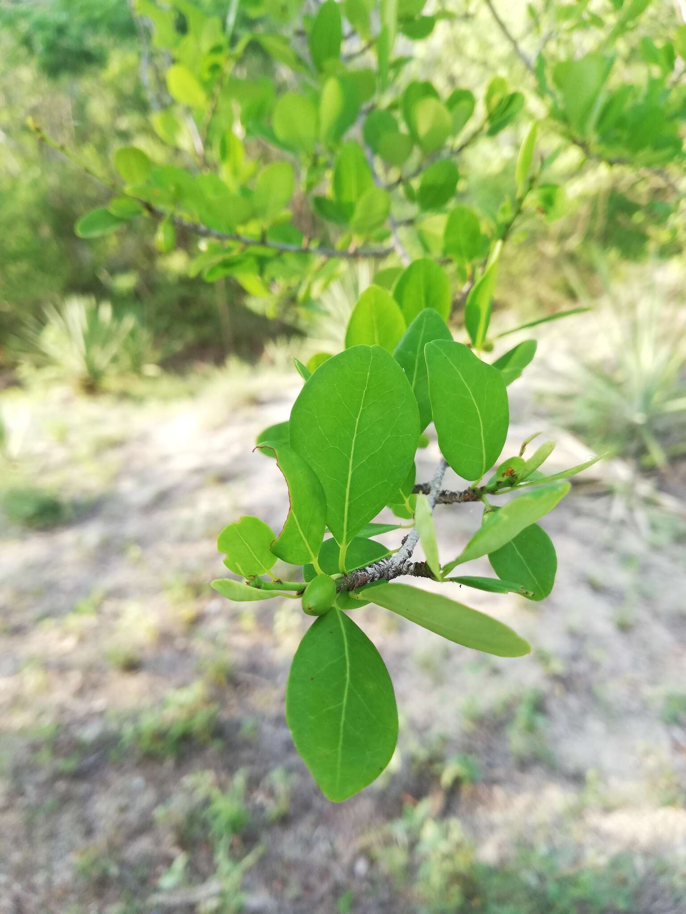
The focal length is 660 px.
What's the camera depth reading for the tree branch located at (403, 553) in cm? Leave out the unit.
17.5

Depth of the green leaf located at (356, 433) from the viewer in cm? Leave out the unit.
16.4

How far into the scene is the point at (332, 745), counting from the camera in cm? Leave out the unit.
15.8

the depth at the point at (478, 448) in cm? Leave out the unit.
18.6

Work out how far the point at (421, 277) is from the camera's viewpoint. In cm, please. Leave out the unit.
23.0

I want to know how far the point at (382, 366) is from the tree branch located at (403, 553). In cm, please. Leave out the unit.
5.0

